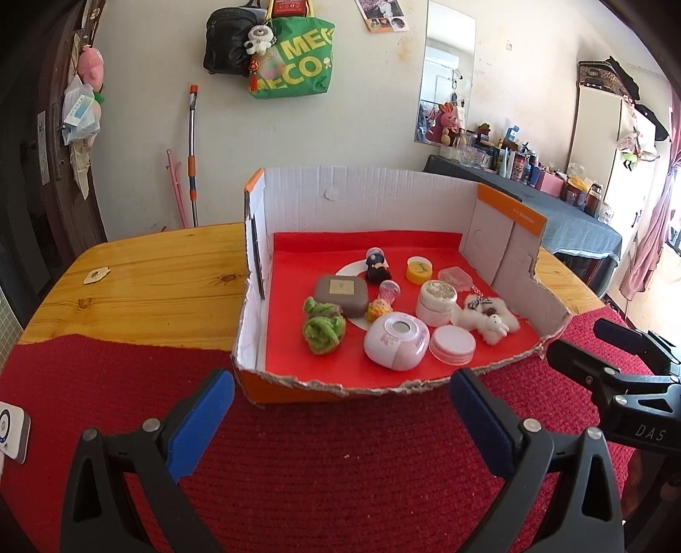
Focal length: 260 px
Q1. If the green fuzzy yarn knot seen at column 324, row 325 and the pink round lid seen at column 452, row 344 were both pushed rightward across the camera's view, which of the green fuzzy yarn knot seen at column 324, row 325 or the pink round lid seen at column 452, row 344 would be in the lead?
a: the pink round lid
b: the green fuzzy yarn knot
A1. a

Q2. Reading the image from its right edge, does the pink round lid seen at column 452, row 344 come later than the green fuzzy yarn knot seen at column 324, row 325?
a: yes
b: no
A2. b

